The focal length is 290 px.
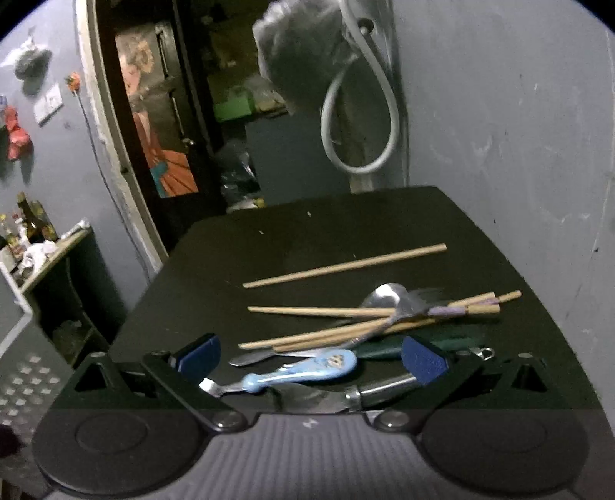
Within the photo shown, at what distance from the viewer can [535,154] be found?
7.24 inches

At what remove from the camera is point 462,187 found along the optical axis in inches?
14.91

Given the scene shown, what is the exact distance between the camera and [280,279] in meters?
0.328

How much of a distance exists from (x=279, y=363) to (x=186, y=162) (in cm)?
158.6

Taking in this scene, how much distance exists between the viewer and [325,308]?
0.277 meters

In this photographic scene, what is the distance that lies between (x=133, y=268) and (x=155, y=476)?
43.09 inches

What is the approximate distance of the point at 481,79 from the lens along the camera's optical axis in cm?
22.8

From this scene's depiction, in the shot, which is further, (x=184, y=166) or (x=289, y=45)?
(x=184, y=166)

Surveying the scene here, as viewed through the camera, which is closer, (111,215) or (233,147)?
(111,215)

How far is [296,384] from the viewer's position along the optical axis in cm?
20.1

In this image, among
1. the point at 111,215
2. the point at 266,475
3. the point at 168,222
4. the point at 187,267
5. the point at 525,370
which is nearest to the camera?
the point at 266,475

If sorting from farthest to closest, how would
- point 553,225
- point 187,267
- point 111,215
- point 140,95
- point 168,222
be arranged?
point 140,95, point 168,222, point 111,215, point 187,267, point 553,225

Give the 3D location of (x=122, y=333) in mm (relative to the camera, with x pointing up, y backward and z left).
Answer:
(-82, -300, 241)

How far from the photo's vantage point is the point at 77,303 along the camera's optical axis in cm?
86.7

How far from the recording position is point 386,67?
537 millimetres

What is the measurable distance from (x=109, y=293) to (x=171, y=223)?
423 millimetres

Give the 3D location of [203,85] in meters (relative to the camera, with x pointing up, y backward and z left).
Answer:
(1.216, -1.508, 0.717)

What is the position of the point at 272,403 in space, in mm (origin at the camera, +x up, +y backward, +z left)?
(-102, -198, 29)

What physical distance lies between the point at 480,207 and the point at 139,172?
0.988 metres

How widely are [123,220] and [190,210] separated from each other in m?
0.871

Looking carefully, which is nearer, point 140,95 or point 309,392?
point 309,392

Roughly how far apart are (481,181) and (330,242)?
0.222m

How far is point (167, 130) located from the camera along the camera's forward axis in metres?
1.360
